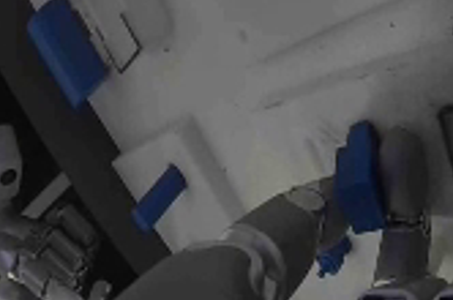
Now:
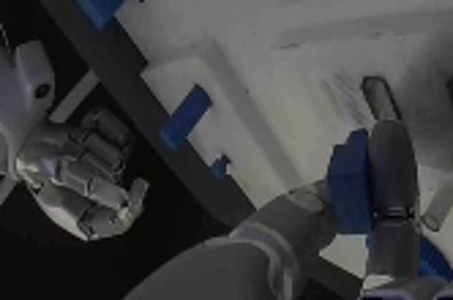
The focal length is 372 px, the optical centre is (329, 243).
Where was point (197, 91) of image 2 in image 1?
[171, 171]
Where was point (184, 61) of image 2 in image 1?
[159, 141]
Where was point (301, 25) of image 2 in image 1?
[284, 86]
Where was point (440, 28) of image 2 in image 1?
[429, 58]
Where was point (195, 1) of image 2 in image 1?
[174, 75]
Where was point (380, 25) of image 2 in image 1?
[367, 69]
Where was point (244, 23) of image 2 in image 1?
[224, 92]
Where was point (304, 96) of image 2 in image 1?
[286, 162]
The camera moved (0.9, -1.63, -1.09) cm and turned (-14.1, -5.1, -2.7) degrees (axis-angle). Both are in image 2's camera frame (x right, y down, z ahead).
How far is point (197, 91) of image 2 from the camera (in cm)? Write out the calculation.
Match in image 1: (171, 171)
Lens distortion: too large to triangulate
Depth by eye ~ 22.8 cm
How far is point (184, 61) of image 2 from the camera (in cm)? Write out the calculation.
Match in image 1: (159, 141)
Lens distortion: too large to triangulate
Depth by eye ~ 22.1 cm
